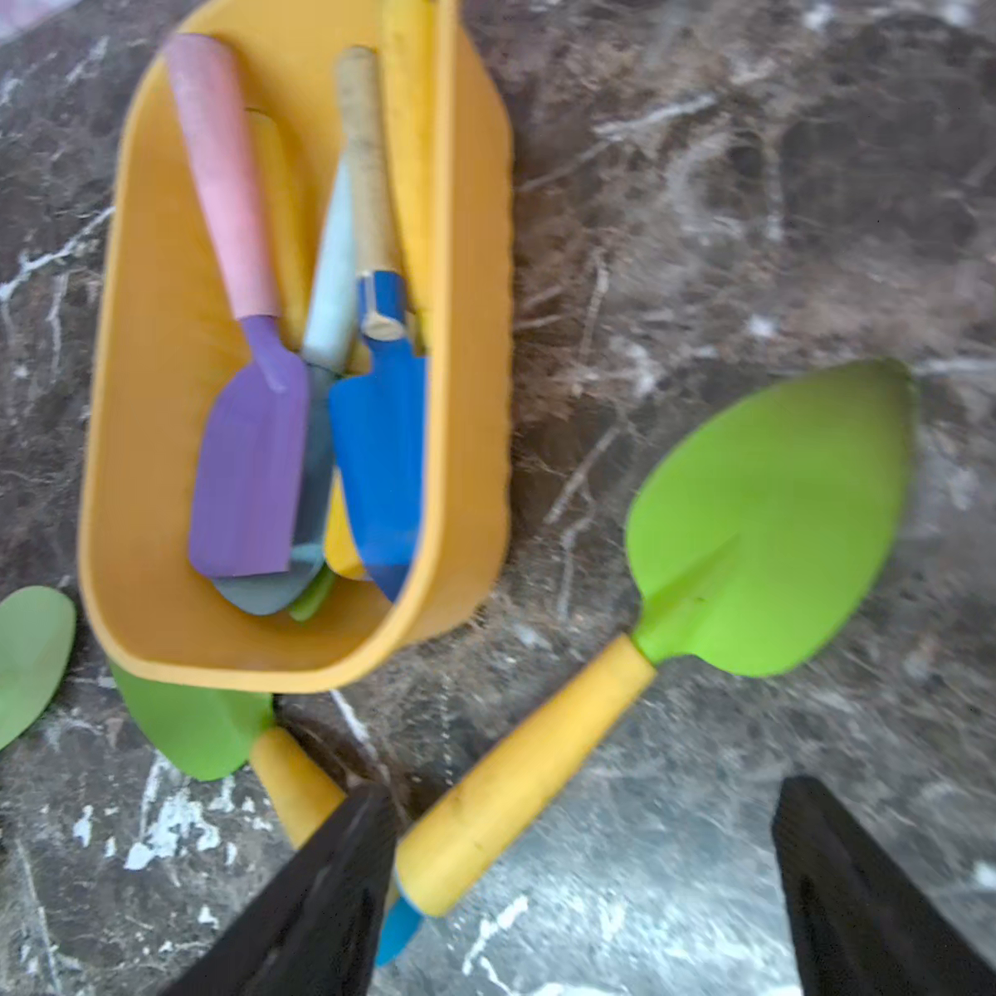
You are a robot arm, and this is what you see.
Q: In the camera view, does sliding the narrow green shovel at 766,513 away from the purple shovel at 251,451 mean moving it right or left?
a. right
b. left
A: a
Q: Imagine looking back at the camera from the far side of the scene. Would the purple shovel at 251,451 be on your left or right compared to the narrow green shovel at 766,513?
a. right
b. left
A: a
